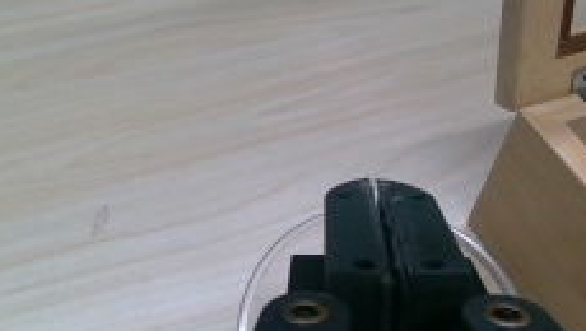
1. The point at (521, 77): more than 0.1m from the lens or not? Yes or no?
yes
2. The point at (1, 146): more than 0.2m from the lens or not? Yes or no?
yes
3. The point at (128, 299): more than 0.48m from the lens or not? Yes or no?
no
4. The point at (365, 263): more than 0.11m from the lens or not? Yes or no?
no
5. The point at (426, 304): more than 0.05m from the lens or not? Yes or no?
yes
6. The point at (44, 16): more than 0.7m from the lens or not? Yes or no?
no
